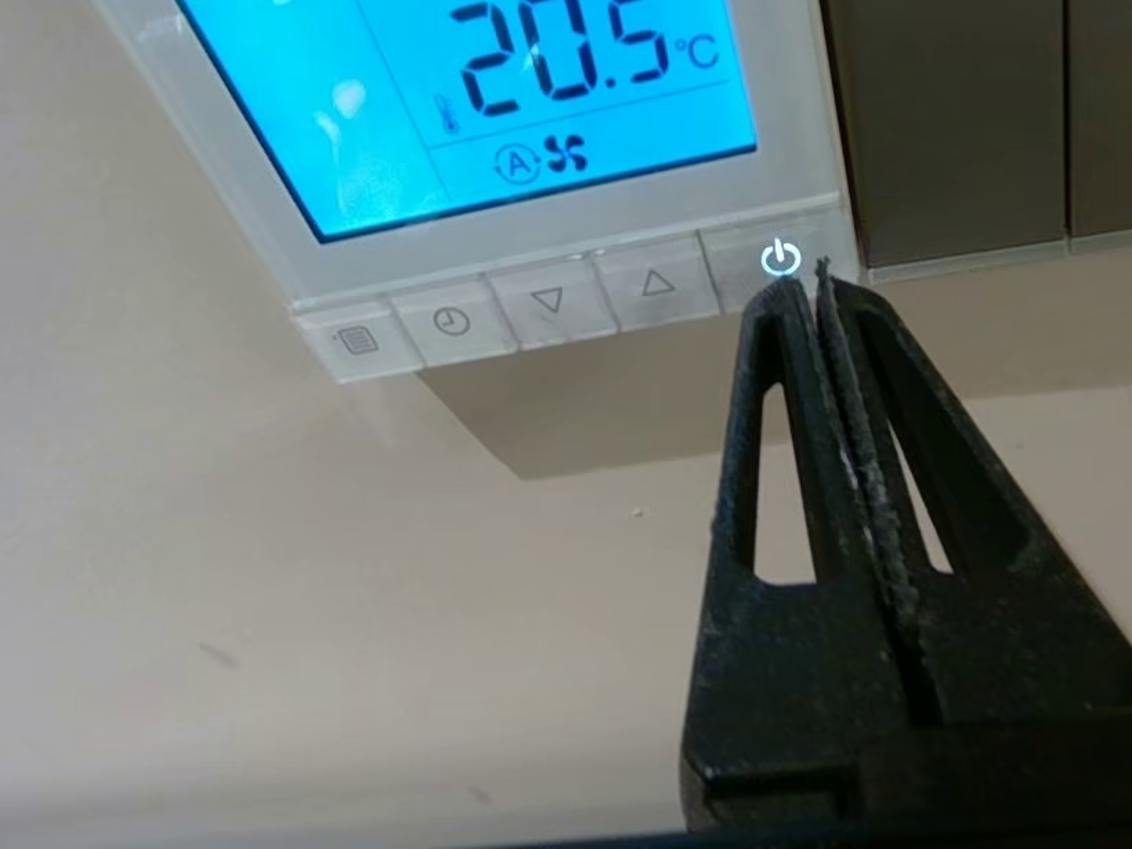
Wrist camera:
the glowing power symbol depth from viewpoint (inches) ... 5.0
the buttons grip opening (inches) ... 0.6
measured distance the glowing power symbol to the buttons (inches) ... 1.3
